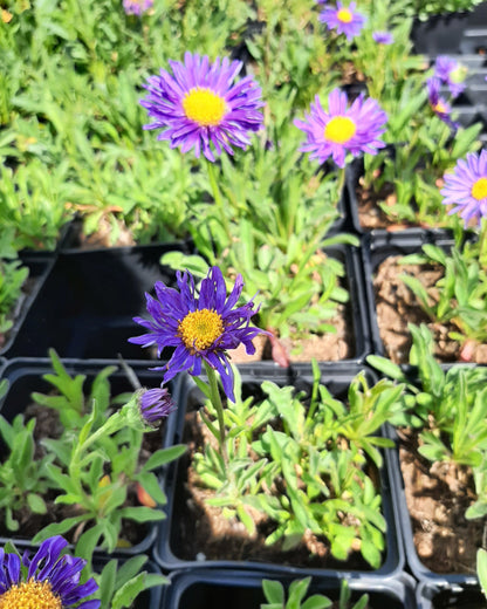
Distance of the aster seedling located at 303,464 relative to the green stem located at 219,411?
I'd say 6.7 centimetres.
Distance of the black plastic nursery pot located at 254,559 relative to the purple flower in shade located at 199,326?
I'd say 11.1 centimetres.
Distance of the spot at 406,450 relative to the spot at 180,184?
I'd say 18.4 centimetres.
Distance of the spot at 450,472 relative to the spot at 215,80?
I'd say 20.5 centimetres.
Depth estimate for the black plastic nursery pot located at 254,559, please.
The camera is 29.0 centimetres from the black plastic nursery pot located at 254,559.
Depth estimate for the spot at 180,184, please.
It's about 39.6 centimetres away.
